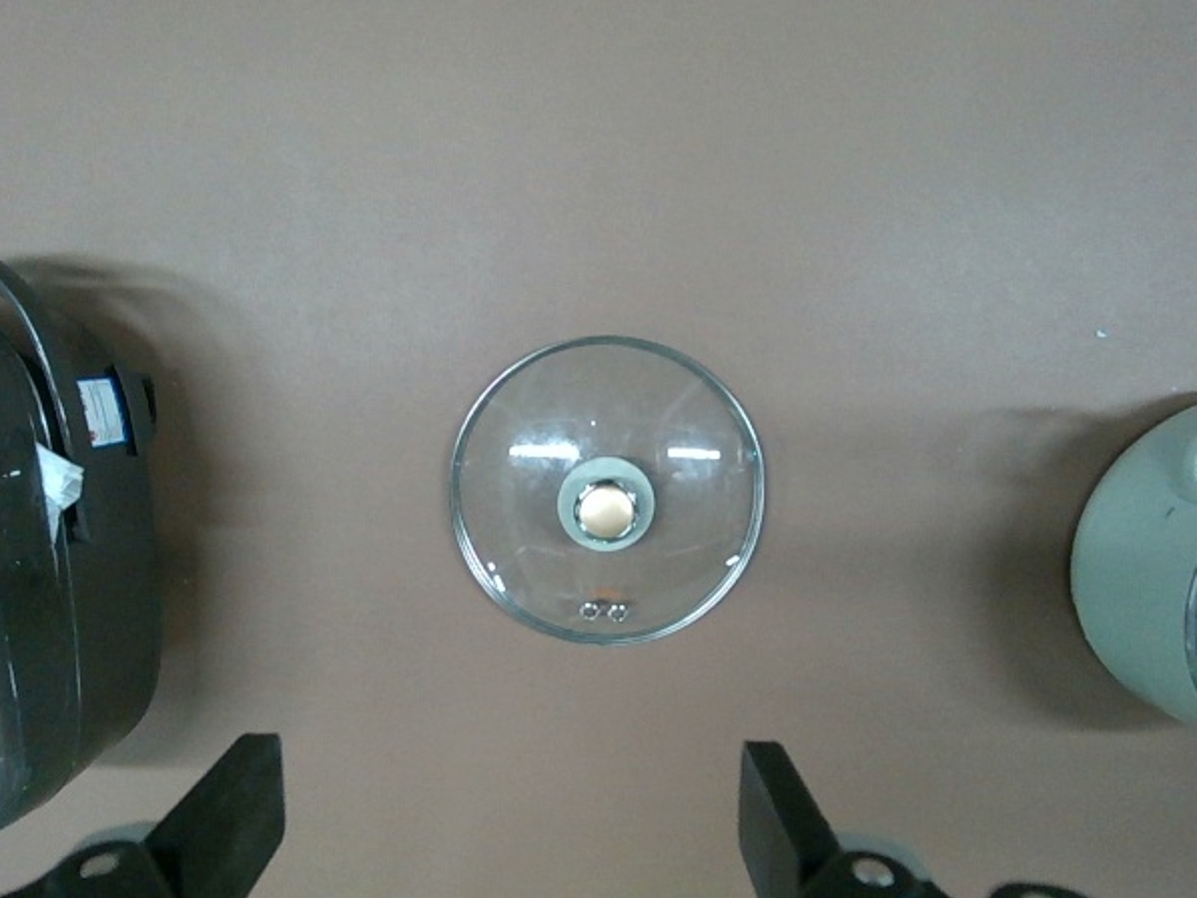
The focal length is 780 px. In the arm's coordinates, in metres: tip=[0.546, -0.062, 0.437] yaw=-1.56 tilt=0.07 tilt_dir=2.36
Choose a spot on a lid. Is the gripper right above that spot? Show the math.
Lid: pixel (610, 488)
Spot straight below the gripper: (575, 497)
Offset right in the image ~ 0.025 m
Offset up in the image ~ 0.009 m
Image right, in the arm's axes = (cos(yaw), sin(yaw)) = (cos(-1.56), sin(-1.56)) = (0.011, -1.000)
Image up, in the arm's axes = (-sin(yaw), cos(yaw)) = (1.000, 0.011)
Move = offset right * image right + offset up * image up = 0.025 * (0.011, -1.000) + 0.009 * (1.000, 0.011) = (0.009, -0.025) m
Goal = tip + move = (0.546, -0.062) + (0.009, -0.025) = (0.555, -0.087) m
Distance to move = sqrt(0.009**2 + (-0.025)**2) = 0.027 m
Lined up (within 0.02 m)? 0.027 >= 0.02, so no
